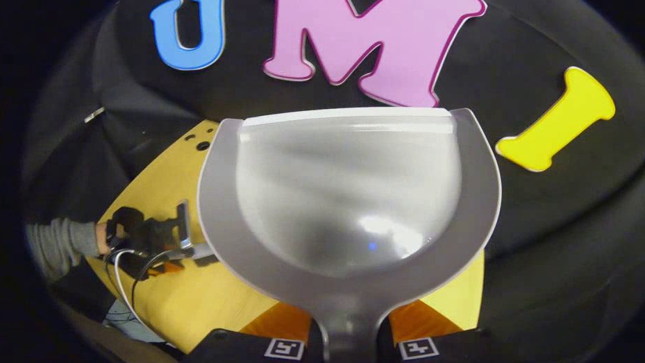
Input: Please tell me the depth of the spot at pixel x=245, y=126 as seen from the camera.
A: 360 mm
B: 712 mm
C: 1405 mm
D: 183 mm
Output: D
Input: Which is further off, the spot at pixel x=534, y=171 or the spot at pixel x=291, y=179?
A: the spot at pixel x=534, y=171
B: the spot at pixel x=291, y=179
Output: A
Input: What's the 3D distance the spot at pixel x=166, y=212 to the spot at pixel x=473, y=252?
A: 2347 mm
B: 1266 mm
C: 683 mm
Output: C
